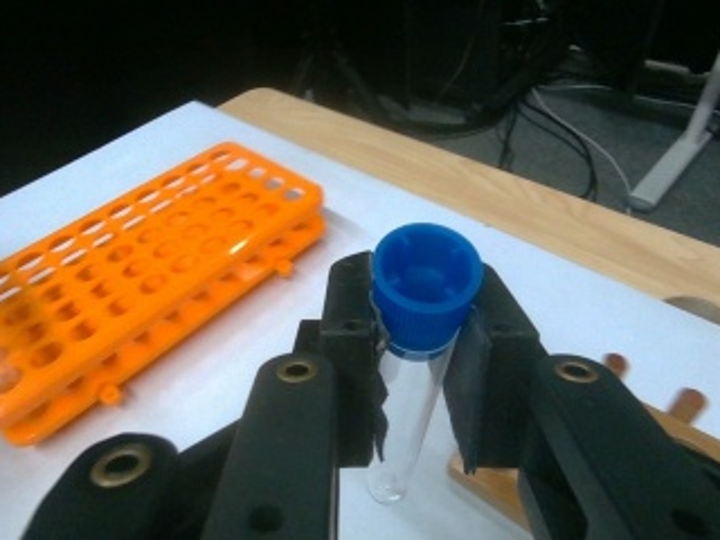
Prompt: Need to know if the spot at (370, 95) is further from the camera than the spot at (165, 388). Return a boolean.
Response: True

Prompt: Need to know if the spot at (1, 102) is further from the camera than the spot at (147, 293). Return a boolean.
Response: True

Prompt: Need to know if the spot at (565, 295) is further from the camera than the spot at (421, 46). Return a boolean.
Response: False

